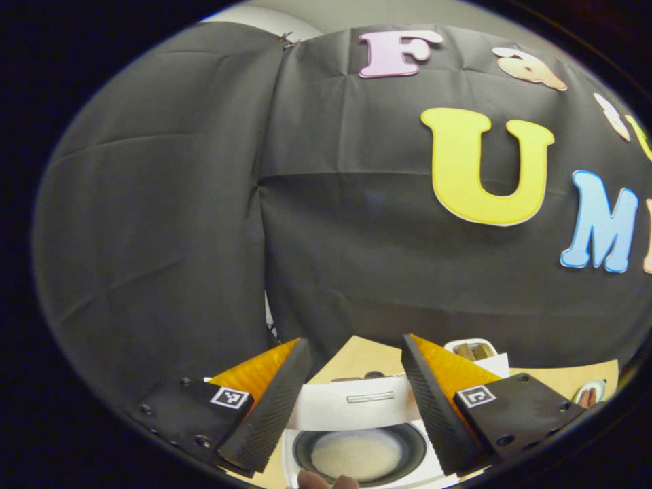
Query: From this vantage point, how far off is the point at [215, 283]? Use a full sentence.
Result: Measured from the camera, the point at [215, 283] is 59.8 cm away.
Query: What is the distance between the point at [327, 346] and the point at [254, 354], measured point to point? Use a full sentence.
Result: Measured point to point, the point at [327, 346] and the point at [254, 354] are 29.0 cm apart.
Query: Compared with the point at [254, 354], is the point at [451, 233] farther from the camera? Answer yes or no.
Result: No
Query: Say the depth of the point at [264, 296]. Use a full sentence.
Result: Along the camera's viewing axis, the point at [264, 296] is 75.2 cm out.
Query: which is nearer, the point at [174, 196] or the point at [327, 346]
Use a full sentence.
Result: Out of the point at [174, 196] and the point at [327, 346], closest to the camera is the point at [174, 196].
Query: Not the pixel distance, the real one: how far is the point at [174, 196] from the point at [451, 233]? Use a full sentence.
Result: The actual distance between the point at [174, 196] and the point at [451, 233] is close to 72.1 cm.
